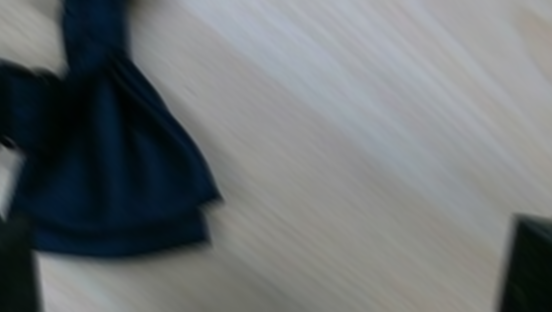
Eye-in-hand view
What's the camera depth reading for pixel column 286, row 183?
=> 15.0 centimetres.
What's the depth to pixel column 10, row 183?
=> 13.3 centimetres.
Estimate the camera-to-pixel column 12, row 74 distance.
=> 11.0 centimetres.
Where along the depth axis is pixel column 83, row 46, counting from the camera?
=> 12.8 centimetres.
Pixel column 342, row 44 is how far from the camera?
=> 15.7 centimetres.
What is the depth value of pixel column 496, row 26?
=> 16.7 centimetres.
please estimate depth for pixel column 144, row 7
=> 14.5 centimetres.
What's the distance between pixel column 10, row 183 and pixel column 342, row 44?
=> 10.6 centimetres.
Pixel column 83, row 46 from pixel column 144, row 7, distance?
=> 2.5 centimetres.
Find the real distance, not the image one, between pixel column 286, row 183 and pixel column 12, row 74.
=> 8.0 centimetres.
